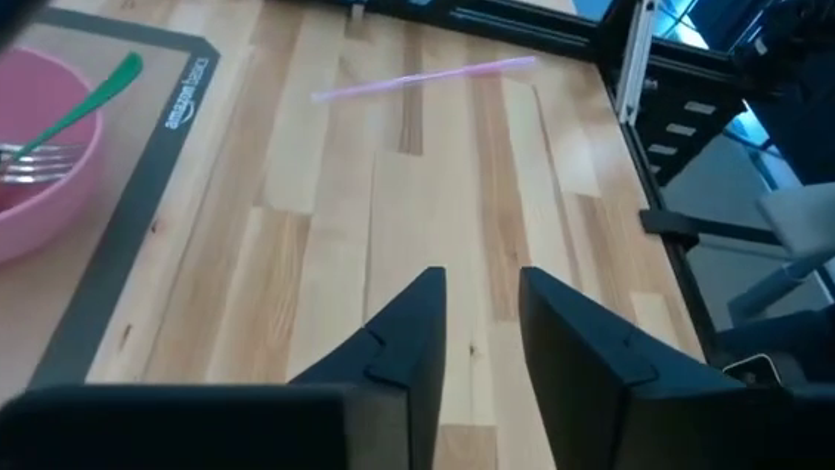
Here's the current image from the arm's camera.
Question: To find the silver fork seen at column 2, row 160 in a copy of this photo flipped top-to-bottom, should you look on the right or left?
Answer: left

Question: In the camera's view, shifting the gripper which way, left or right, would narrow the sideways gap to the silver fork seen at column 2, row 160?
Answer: left

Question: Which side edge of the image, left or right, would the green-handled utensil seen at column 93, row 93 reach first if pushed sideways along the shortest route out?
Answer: left

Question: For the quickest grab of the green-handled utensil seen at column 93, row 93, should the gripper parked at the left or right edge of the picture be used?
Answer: left

